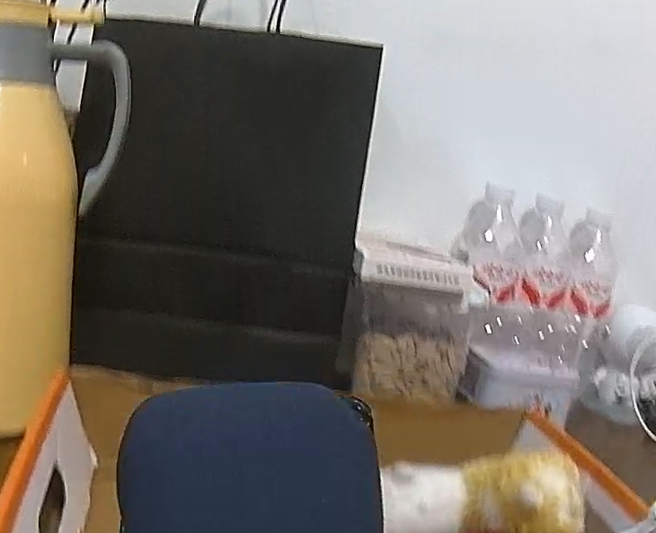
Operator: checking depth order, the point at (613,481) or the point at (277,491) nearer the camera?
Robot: The point at (277,491).
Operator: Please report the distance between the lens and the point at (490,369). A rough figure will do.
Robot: 621 millimeters.
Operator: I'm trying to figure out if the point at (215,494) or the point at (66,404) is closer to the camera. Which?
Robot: The point at (215,494).
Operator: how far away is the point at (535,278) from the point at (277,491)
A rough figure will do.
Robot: 615 millimeters.
